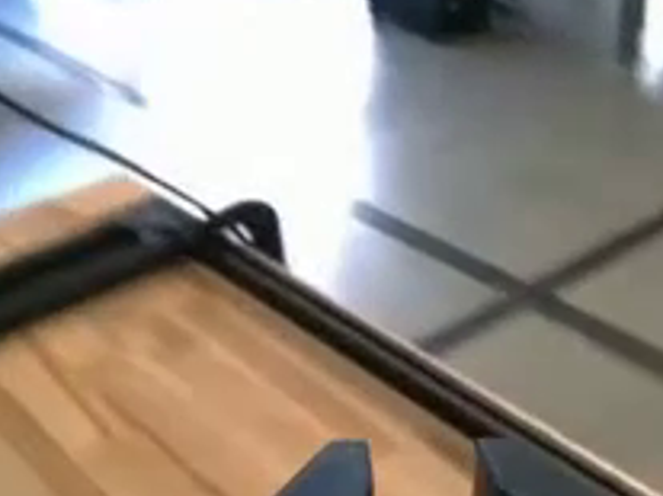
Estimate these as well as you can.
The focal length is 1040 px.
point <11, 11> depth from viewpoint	435 centimeters
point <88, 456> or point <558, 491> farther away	point <88, 456>
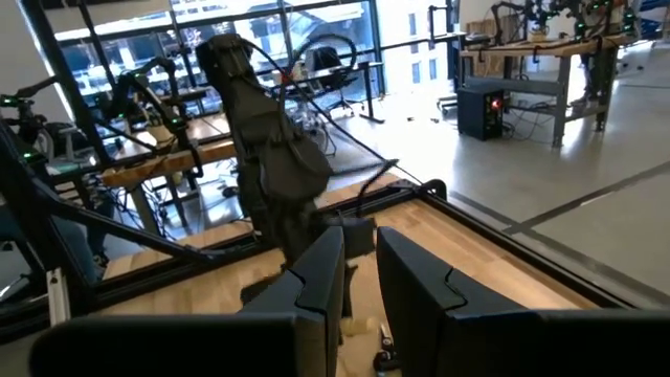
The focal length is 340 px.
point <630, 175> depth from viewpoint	239 centimeters
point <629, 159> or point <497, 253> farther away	point <629, 159>
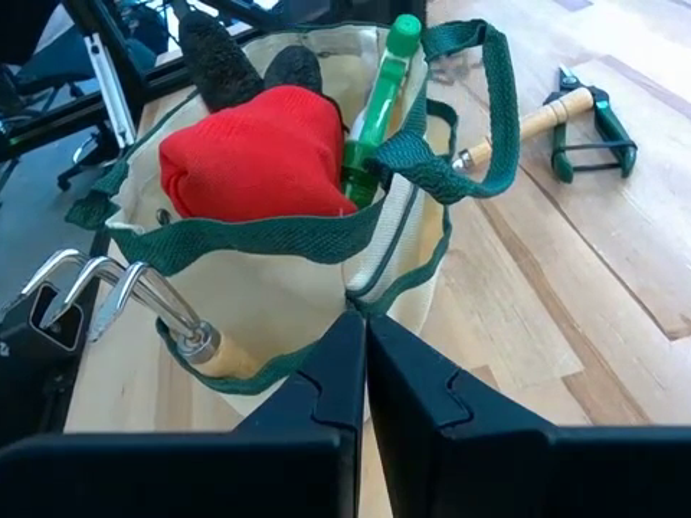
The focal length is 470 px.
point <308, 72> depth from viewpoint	25 centimeters
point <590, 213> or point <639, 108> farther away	point <639, 108>
